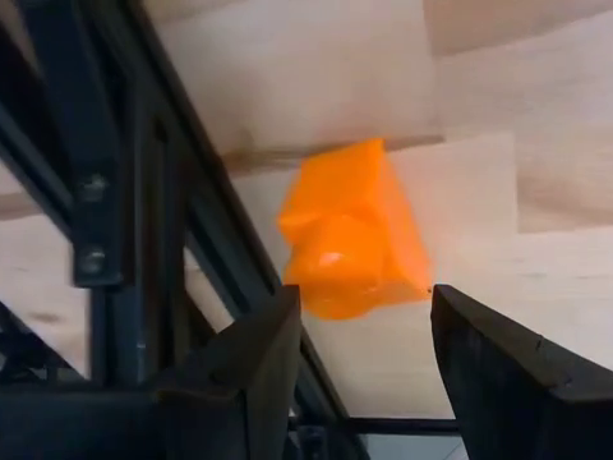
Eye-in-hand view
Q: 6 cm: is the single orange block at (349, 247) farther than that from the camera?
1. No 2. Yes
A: 2
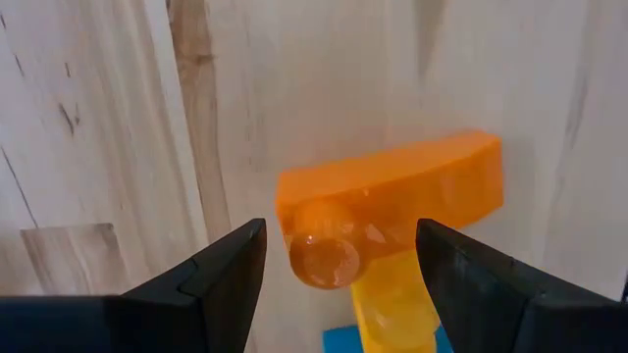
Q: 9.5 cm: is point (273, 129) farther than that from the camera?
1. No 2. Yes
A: 2
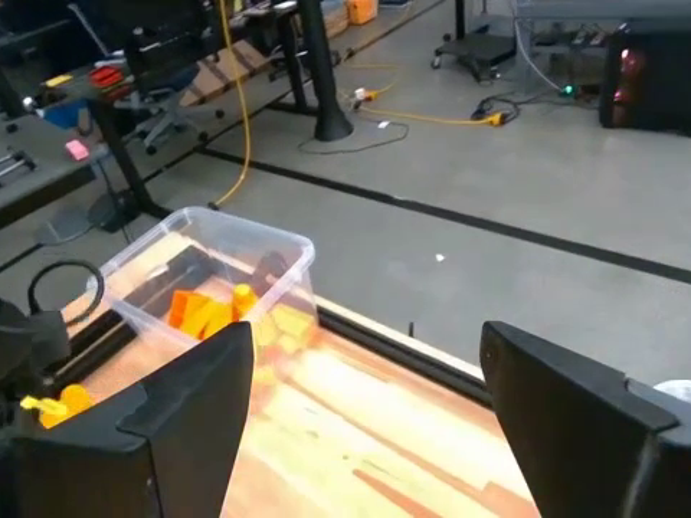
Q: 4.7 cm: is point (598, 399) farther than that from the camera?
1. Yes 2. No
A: 1
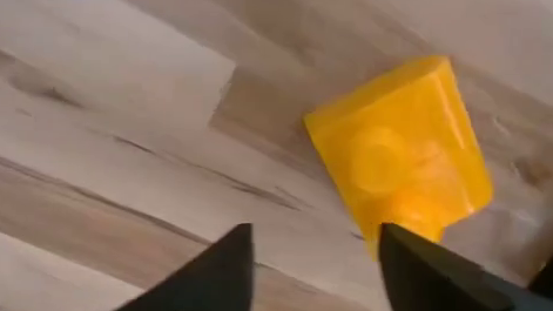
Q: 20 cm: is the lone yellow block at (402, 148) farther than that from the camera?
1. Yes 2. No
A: 2
